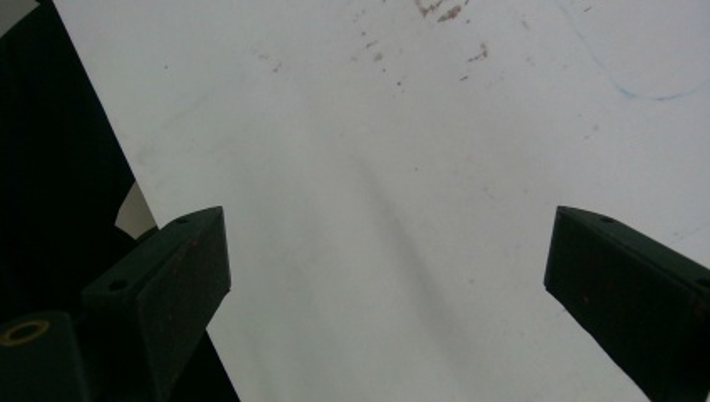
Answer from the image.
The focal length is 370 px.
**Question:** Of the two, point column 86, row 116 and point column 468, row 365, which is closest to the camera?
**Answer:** point column 468, row 365

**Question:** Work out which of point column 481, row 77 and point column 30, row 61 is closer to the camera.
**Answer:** point column 481, row 77

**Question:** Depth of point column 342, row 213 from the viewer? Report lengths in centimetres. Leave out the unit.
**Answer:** 23.4

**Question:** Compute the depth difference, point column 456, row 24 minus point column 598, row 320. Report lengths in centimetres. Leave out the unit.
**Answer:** 15.5

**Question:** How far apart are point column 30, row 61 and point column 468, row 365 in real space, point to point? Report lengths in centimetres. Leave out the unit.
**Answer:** 50.6

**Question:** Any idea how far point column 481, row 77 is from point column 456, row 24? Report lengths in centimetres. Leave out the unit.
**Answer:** 3.9

